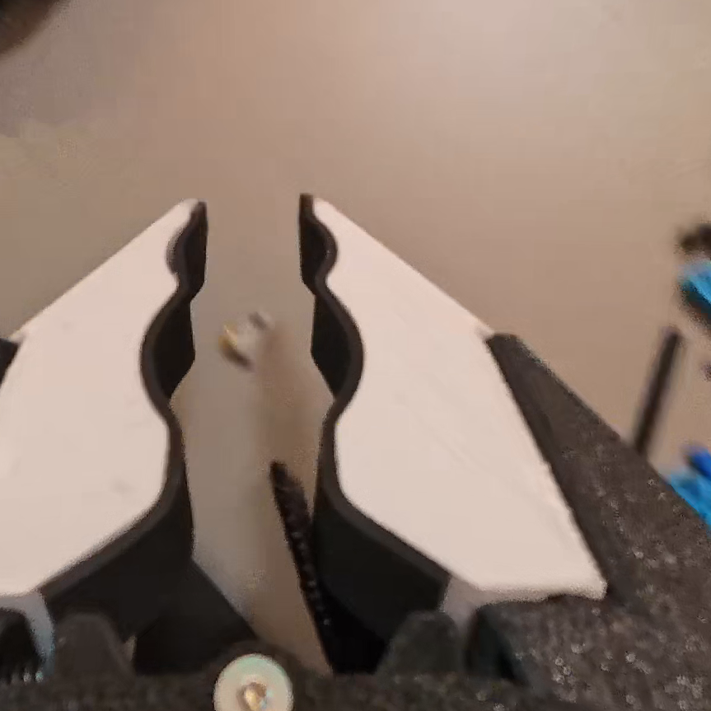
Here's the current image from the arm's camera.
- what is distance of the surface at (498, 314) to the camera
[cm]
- 19.9 cm
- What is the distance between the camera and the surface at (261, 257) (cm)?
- 19.8 cm
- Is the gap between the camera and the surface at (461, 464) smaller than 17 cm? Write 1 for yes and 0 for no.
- 1
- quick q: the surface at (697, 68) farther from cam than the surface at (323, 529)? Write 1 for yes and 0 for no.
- 1
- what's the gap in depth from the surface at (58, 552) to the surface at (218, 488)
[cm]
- 13.2 cm
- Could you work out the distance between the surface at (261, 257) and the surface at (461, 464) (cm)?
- 13.2 cm
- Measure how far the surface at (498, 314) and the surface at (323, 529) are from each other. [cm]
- 13.1 cm
